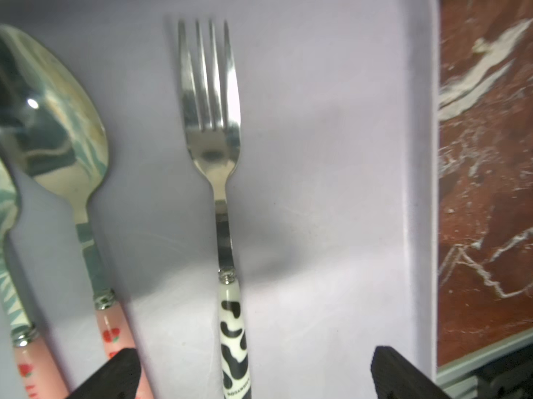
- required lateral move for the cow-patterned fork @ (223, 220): Left.
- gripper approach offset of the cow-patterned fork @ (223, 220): 4.2 centimetres.
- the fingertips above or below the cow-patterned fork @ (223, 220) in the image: Below.
